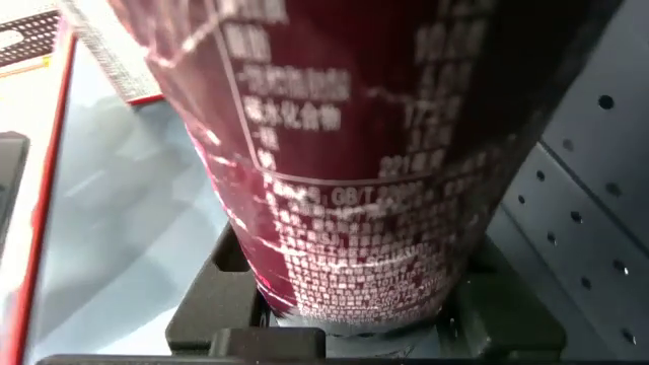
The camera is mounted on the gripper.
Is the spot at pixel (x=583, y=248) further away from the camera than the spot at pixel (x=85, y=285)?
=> No
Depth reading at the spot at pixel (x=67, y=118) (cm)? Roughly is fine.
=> 29
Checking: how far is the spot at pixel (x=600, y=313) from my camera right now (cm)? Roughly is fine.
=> 15
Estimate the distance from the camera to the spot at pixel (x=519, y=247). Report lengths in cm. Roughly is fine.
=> 19
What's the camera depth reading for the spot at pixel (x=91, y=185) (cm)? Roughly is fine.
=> 25
